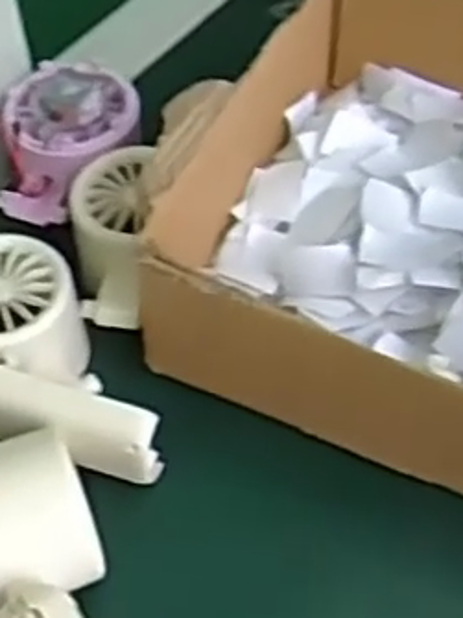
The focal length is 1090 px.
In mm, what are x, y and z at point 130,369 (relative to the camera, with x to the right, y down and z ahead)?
(-41, 25, 441)

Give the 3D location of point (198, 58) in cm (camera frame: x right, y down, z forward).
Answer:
(-1.7, -12.8, 56.2)

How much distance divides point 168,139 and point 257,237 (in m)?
0.06

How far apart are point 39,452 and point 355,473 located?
0.13 metres

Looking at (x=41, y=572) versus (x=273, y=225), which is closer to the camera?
(x=41, y=572)

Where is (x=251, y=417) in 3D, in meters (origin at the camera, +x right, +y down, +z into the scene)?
(0.008, 0.043, 0.430)

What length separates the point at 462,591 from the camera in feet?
1.33

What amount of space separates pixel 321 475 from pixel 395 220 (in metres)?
0.11

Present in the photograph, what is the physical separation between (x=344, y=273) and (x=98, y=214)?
0.10 m

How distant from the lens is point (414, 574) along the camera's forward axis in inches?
16.24

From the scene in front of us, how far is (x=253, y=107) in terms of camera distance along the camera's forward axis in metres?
0.46

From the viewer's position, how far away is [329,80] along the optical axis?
530 millimetres

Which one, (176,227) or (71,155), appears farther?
(71,155)

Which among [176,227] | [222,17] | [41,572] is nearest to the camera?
[41,572]

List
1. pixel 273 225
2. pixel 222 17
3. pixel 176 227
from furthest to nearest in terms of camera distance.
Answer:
pixel 222 17 → pixel 273 225 → pixel 176 227

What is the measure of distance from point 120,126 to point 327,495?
17.6 cm

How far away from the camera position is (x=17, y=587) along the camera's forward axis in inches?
13.78

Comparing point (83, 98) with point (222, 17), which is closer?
point (83, 98)

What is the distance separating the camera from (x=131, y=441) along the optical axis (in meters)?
0.39

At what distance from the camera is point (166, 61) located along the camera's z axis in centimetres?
55.9

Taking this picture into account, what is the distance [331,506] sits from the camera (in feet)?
1.39

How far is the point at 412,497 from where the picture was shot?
41.6 cm

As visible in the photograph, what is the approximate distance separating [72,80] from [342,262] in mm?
140
